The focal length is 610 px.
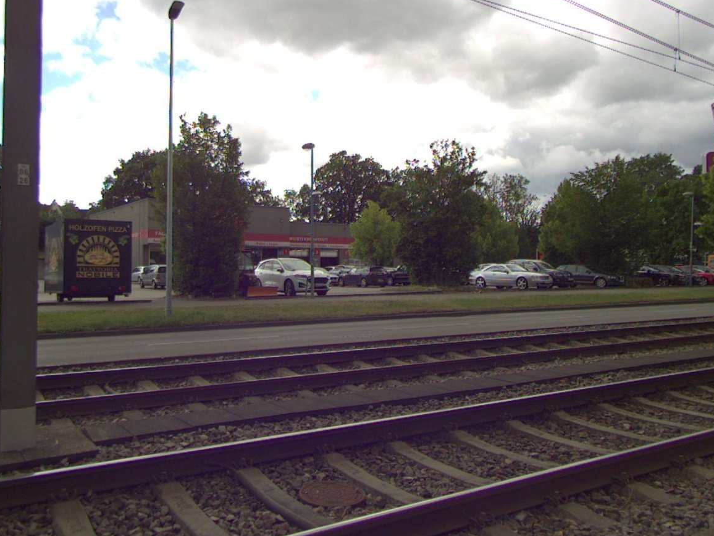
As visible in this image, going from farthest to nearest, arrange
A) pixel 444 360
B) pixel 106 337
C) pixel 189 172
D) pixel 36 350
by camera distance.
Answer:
pixel 189 172 → pixel 106 337 → pixel 36 350 → pixel 444 360

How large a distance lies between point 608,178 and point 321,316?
31194 mm

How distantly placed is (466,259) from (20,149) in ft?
92.2

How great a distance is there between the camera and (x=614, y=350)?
983 centimetres

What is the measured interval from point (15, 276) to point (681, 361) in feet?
28.7

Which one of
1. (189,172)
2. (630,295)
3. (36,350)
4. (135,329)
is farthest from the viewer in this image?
(630,295)

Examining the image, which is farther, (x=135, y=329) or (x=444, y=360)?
(x=135, y=329)

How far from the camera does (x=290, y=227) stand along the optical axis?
238 feet

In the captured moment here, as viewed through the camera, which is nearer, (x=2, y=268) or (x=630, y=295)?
(x=2, y=268)

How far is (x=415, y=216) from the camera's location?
31.0 metres

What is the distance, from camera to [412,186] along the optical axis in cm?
3238

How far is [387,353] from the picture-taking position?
959cm

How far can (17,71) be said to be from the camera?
13.6 ft

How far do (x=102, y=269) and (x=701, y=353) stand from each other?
16.7 m

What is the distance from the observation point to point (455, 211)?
3121cm

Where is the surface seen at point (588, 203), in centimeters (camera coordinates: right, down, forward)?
(1491, -410, 4192)

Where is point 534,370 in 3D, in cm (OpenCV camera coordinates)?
(212, 119, 780)

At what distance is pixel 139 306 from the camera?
16282 mm

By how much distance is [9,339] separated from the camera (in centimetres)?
416

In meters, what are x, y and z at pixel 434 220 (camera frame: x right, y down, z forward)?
(3.71, -2.26, 30.66)

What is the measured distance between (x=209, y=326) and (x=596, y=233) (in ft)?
109

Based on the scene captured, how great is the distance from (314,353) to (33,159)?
5.36 m

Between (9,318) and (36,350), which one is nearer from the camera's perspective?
(9,318)
